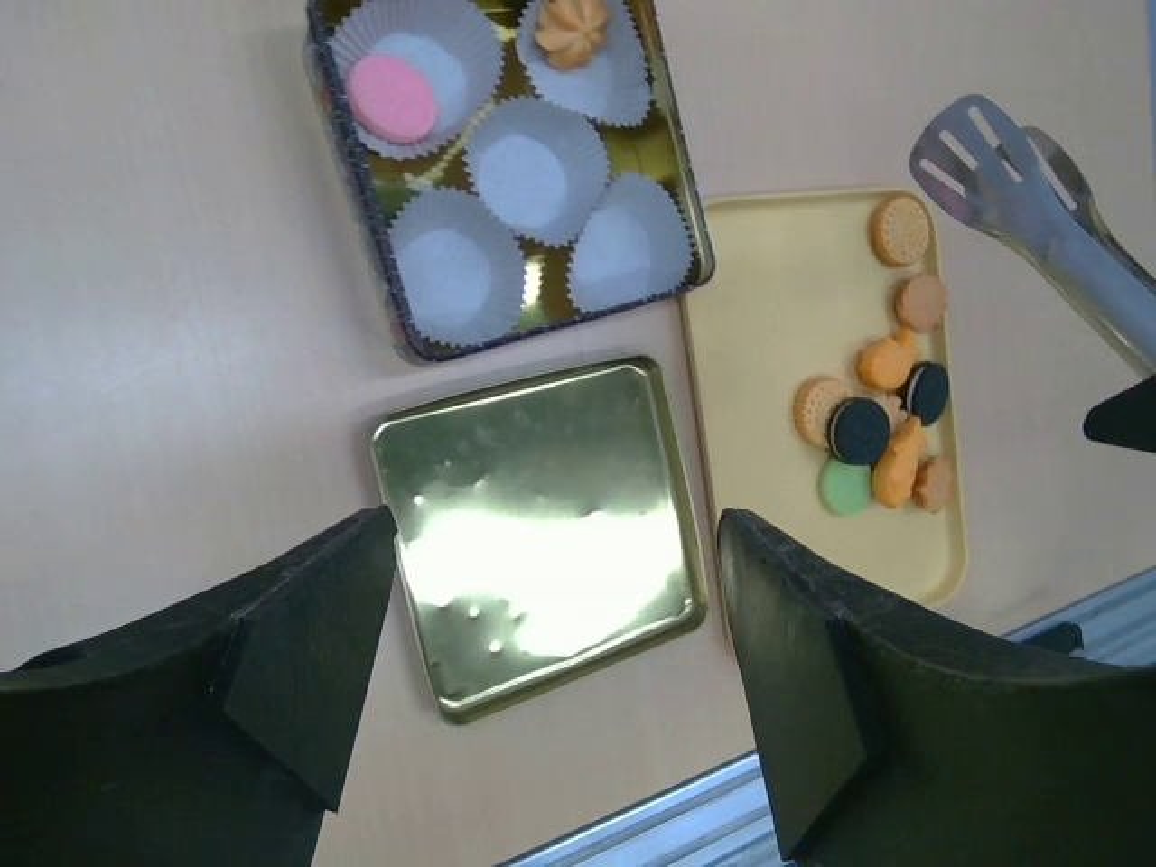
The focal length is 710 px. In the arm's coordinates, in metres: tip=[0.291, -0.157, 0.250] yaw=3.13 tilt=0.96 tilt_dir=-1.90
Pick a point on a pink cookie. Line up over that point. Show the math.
Pink cookie: pixel (391, 94)
Going straight down, the gripper lands at: (386, 476)
Gap right in the picture ≈ -0.002 m
Gap up in the picture ≈ 0.184 m
Picture right, in the arm's axes = (cos(yaw), sin(yaw)) = (cos(3.13), sin(3.13)) = (-1.000, 0.012)
Picture up, in the arm's axes = (-sin(yaw), cos(yaw)) = (-0.012, -1.000)
Move = gap right × picture right + gap up × picture up = -0.002 × (-1.000, 0.012) + 0.184 × (-0.012, -1.000) = (0.000, -0.184) m
Target = tip + move = (0.291, -0.157) + (0.000, -0.184) = (0.291, -0.341) m
Length of the move = √(0.000² + (-0.184)²) = 0.184 m
Lined up before moving (within 0.02 m)? 0.184 ≥ 0.02, so no
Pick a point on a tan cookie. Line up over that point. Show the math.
Tan cookie: pixel (900, 221)
Going straight down, the gripper lands at: (386, 476)
Gap right in the picture ≈ 0.347 m
Gap up in the picture ≈ 0.171 m
Picture right, in the arm's axes = (cos(yaw), sin(yaw)) = (cos(3.13), sin(3.13)) = (-1.000, 0.012)
Picture up, in the arm's axes = (-sin(yaw), cos(yaw)) = (-0.012, -1.000)
Move = gap right × picture right + gap up × picture up = 0.347 × (-1.000, 0.012) + 0.171 × (-0.012, -1.000) = (-0.349, -0.167) m
Target = tip + move = (0.291, -0.157) + (-0.349, -0.167) = (-0.058, -0.324) m
Length of the move = √((-0.349)² + (-0.167)²) = 0.387 m
Lined up before moving (within 0.02 m)? 0.387 ≥ 0.02, so no
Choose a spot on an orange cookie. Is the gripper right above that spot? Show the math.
Orange cookie: pixel (922, 298)
Going straight down, the gripper lands at: (386, 476)
Gap right in the picture ≈ 0.366 m
Gap up in the picture ≈ 0.117 m
Picture right, in the arm's axes = (cos(yaw), sin(yaw)) = (cos(3.13), sin(3.13)) = (-1.000, 0.012)
Picture up, in the arm's axes = (-sin(yaw), cos(yaw)) = (-0.012, -1.000)
Move = gap right × picture right + gap up × picture up = 0.366 × (-1.000, 0.012) + 0.117 × (-0.012, -1.000) = (-0.367, -0.113) m
Target = tip + move = (0.291, -0.157) + (-0.367, -0.113) = (-0.076, -0.270) m
Length of the move = √((-0.367)² + (-0.113)²) = 0.384 m
Lined up (within 0.02 m)? 0.384 ≥ 0.02, so no
